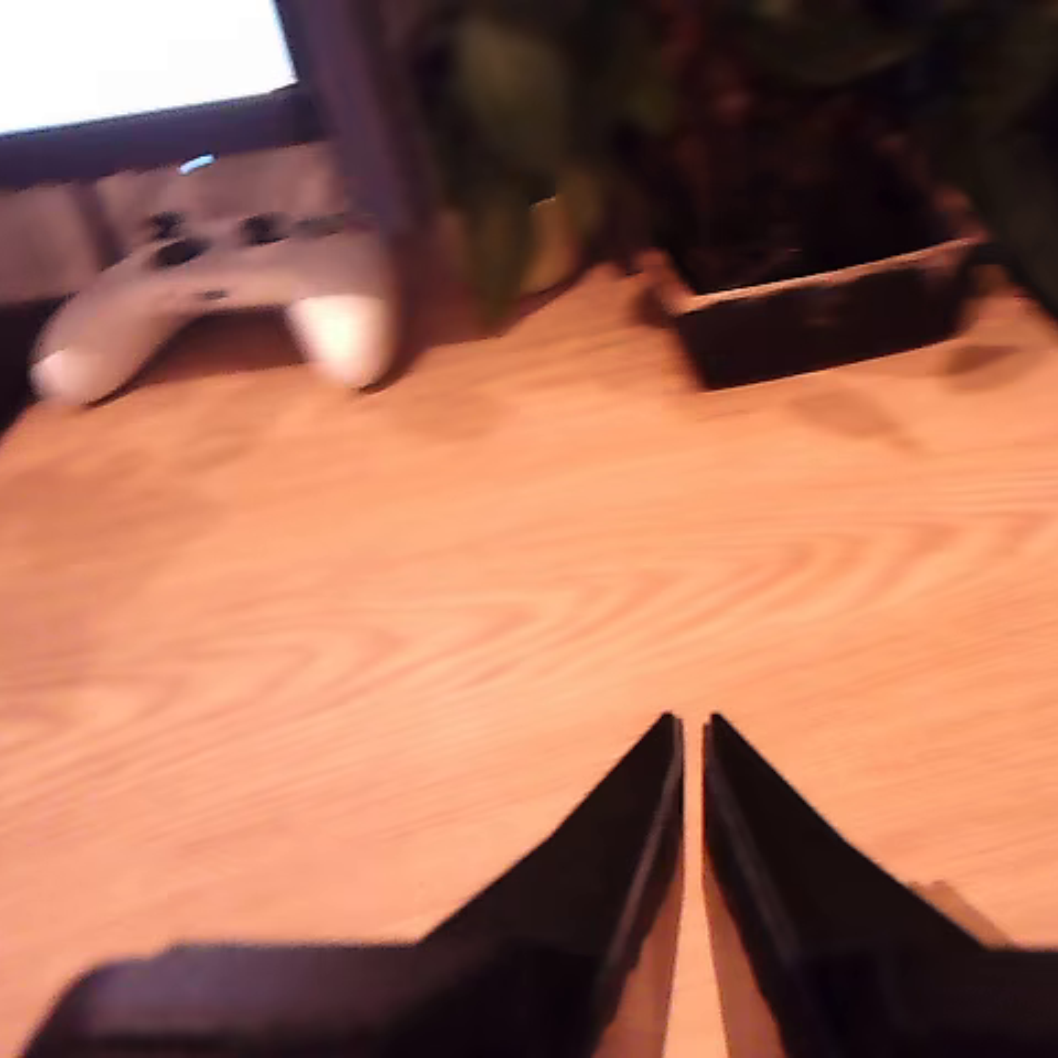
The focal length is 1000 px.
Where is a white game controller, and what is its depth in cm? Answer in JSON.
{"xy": [320, 270], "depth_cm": 42.9}
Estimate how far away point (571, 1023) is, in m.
0.066
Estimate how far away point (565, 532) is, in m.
0.342
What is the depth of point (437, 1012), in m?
0.053
